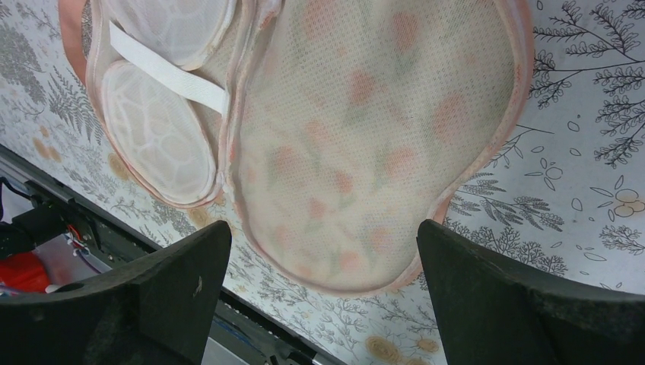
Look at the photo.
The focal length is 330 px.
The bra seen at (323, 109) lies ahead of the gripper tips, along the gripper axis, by 12.2 cm.
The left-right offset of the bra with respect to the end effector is 0.1 cm left.
